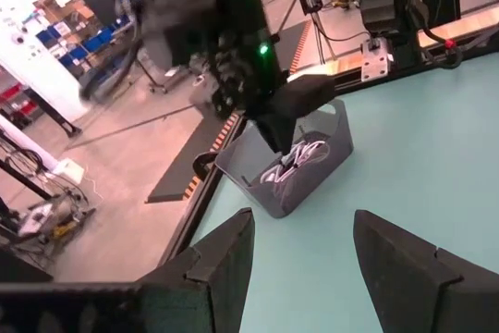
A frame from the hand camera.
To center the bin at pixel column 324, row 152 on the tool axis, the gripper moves 58 mm right and 72 mm down.
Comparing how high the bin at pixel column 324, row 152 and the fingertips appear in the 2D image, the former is higher.
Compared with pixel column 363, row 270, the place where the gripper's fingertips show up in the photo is higher.
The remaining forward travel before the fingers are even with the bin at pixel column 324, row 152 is 329 mm.
